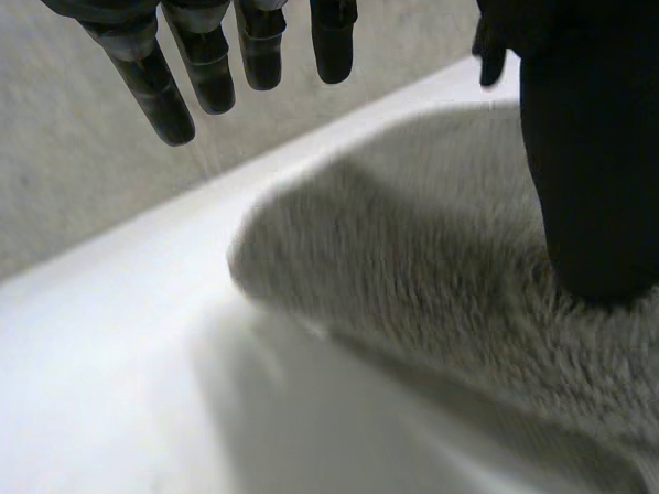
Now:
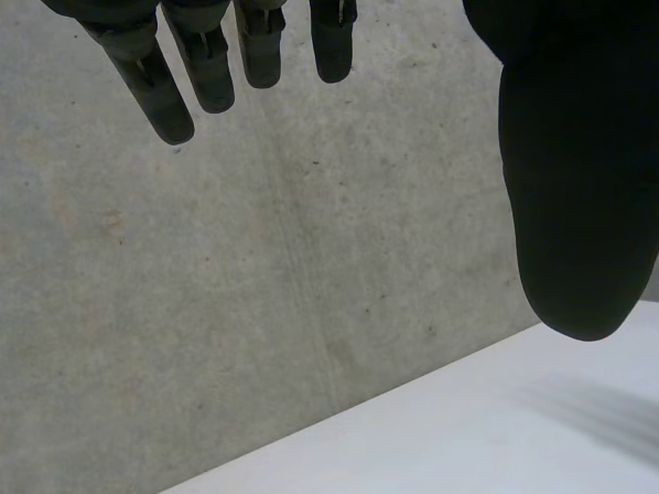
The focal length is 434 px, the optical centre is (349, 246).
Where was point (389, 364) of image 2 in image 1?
[266, 120]
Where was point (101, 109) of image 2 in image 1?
out of view
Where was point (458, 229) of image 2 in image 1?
out of view
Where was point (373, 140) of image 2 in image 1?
out of view
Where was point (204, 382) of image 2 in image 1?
[19, 149]
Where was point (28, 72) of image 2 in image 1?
out of view
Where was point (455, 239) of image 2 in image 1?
out of view
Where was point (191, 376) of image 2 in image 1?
out of view
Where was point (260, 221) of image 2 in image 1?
out of view
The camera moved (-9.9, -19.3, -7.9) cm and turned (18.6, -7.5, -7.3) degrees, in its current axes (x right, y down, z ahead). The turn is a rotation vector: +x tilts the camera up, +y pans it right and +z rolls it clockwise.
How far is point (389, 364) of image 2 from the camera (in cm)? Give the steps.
In image 1: (266, 120)
Lens distortion: small
Without the rotation = (266, 120) rotated by (-18.6, 7.5, 7.3) degrees = (333, 259)
Disparity in y = 259 - 364 = -105 px
Pixels from centre = 259 - 246 = 13 px
Depth = (focal length · move down - pixels from centre · move ahead) / disparity = (434 · (-19.3) - 13 · (-7.9)) / (-105) = (-8376.2 - (-102.7)) / (-105) = -8273.5 / (-105) = 78.8 cm
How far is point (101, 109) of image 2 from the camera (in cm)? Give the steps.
In image 1: out of view, so can't triangulate
Estimated depth ≈ 62.0 cm
